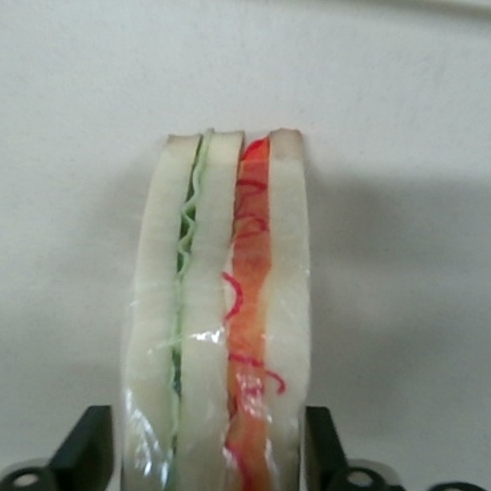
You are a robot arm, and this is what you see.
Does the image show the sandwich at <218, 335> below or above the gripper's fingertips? Above
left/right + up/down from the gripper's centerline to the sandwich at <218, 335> Right by 0.4 cm / up by 3.8 cm
